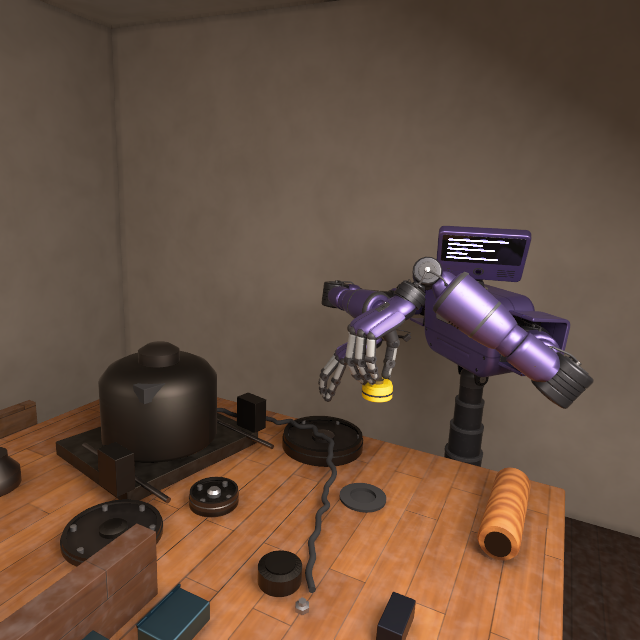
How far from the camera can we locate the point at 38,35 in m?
3.154

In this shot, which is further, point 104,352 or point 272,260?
point 104,352

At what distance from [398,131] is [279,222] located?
953 mm

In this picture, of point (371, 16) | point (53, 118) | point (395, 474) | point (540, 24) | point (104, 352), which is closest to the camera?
point (395, 474)

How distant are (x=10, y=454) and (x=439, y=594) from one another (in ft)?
4.873

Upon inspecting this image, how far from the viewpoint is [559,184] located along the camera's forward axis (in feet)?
8.415

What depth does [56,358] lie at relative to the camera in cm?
362.3

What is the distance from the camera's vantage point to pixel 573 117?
97.70 inches

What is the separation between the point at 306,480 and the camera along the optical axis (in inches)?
66.58

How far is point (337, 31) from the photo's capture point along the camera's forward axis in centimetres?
290.9

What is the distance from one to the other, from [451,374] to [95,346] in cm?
270.4

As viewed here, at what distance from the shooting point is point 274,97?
316.3cm

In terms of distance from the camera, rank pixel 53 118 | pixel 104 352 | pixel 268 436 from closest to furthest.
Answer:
1. pixel 268 436
2. pixel 53 118
3. pixel 104 352

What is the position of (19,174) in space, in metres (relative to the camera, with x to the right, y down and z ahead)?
(-1.906, -0.923, 3.180)

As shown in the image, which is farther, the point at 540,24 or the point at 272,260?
the point at 272,260

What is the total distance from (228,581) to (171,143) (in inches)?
123.44

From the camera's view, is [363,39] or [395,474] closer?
[395,474]

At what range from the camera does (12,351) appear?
3.316 metres

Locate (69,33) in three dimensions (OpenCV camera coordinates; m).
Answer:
(-1.667, -1.906, 3.337)

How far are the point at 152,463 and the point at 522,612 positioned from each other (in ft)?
3.780

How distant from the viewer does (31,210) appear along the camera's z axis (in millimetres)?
3287

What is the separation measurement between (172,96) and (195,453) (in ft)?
9.033

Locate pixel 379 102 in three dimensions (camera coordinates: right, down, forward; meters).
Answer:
(0.342, -1.250, 2.883)
